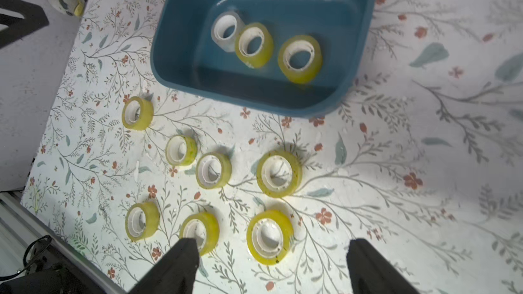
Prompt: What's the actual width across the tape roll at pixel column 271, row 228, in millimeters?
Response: Roughly 48 mm.

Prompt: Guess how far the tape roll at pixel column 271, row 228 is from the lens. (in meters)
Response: Roughly 0.240 m.

